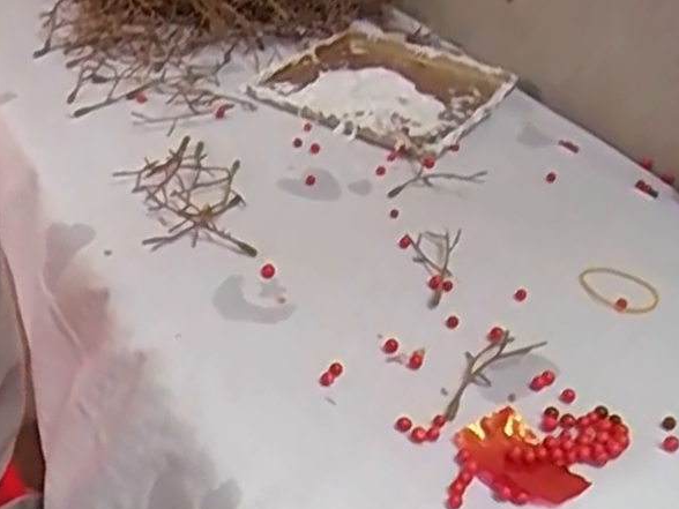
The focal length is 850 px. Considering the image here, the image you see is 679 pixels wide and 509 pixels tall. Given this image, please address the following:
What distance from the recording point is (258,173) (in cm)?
64.6

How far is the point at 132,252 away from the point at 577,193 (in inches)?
13.54

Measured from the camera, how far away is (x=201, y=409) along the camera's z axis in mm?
435

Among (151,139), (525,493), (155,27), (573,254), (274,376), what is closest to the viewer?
(525,493)

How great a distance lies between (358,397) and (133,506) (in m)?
0.126

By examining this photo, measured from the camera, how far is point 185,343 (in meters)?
0.478

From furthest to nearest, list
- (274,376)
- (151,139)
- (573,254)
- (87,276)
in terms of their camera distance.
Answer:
(151,139)
(573,254)
(87,276)
(274,376)

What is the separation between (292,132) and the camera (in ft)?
2.323

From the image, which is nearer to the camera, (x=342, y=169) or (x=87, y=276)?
(x=87, y=276)

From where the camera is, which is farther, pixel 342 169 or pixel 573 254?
pixel 342 169

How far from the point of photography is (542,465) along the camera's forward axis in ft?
1.394

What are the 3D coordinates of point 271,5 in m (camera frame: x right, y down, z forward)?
(-0.068, -0.250, 0.851)

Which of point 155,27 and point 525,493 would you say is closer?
point 525,493

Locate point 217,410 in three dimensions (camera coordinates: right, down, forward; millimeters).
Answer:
(-63, 80, 437)

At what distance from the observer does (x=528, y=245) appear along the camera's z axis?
58.7cm

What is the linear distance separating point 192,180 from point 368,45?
0.342 m

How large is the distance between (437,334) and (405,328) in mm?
19

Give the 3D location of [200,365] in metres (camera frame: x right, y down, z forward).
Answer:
(-0.076, 0.061, 0.465)

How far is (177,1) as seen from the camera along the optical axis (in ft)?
2.750

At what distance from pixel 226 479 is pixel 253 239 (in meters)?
0.198

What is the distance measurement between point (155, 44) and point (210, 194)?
26.9 centimetres

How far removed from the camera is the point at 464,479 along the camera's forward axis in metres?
0.412

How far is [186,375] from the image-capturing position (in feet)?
1.499
